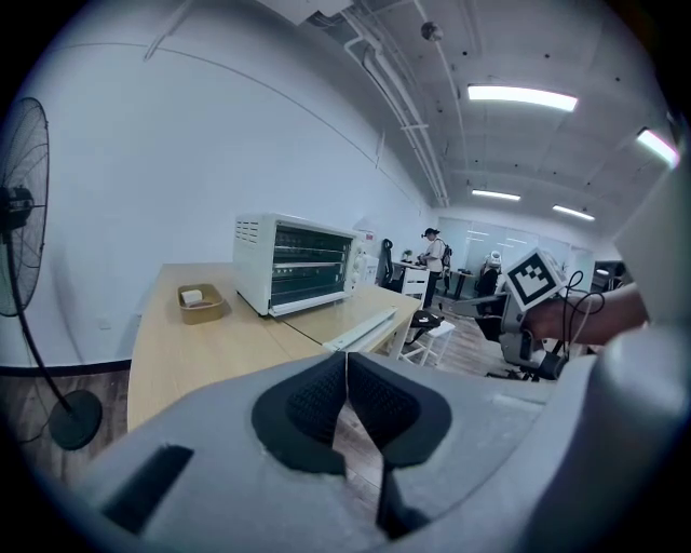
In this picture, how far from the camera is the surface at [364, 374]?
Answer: Roughly 8.8 cm from the viewpoint.
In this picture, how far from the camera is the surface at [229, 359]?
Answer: Roughly 24.3 cm from the viewpoint.
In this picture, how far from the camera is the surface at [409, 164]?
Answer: Roughly 286.0 cm from the viewpoint.
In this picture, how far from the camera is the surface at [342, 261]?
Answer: Roughly 63.9 cm from the viewpoint.
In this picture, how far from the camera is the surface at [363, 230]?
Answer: Roughly 196.7 cm from the viewpoint.
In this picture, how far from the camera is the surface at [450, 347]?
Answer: Roughly 173.2 cm from the viewpoint.
